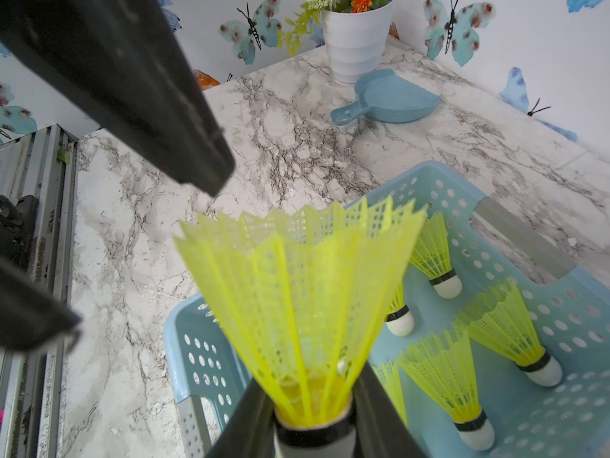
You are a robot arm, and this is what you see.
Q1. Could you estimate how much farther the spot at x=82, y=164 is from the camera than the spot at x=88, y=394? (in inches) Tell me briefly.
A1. The spot at x=82, y=164 is farther by 7.9 inches.

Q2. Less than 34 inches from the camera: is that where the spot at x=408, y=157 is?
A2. yes

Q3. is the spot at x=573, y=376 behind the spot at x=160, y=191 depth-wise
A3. no

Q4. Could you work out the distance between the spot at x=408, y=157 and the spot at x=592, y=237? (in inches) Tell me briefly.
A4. Around 8.9 inches.

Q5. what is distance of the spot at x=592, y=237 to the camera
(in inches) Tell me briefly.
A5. About 11.4 inches.

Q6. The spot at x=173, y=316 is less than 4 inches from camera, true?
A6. no

